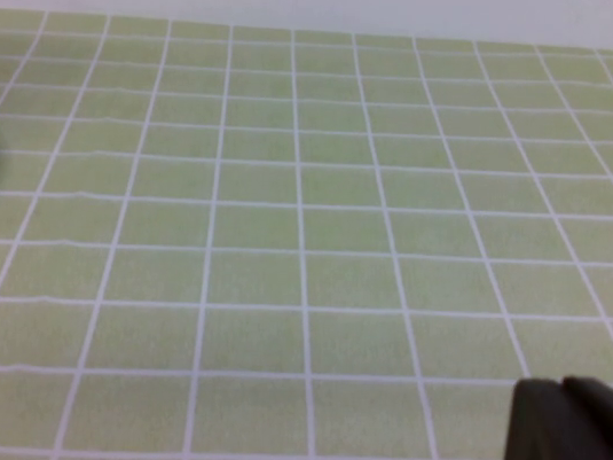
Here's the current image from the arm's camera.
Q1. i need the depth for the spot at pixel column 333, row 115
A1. Its depth is about 45.7 cm.

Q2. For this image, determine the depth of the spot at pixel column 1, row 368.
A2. 29.1 cm, roughly.

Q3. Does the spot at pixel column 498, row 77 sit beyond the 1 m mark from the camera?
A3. no

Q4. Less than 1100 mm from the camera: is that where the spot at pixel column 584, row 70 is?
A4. yes

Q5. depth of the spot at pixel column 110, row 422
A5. Somewhere near 27.8 cm.

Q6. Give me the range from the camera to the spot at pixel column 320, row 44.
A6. Depth: 53.0 cm.

